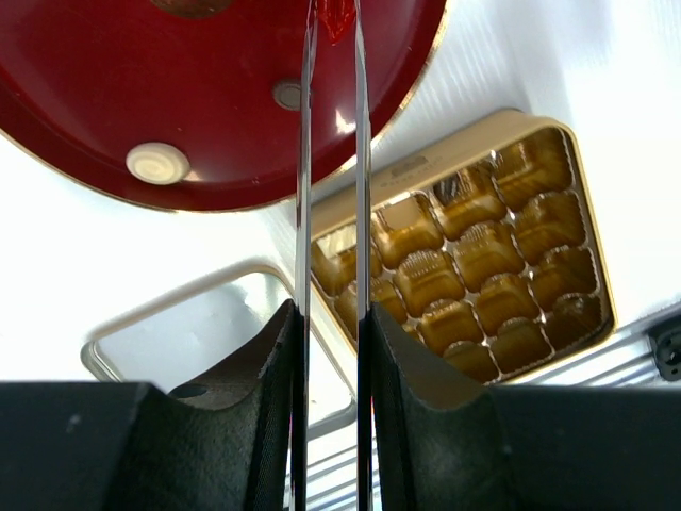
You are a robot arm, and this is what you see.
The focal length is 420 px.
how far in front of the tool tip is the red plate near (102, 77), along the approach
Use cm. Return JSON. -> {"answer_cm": 17}
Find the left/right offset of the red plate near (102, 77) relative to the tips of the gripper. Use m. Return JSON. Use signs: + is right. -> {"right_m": -0.14}
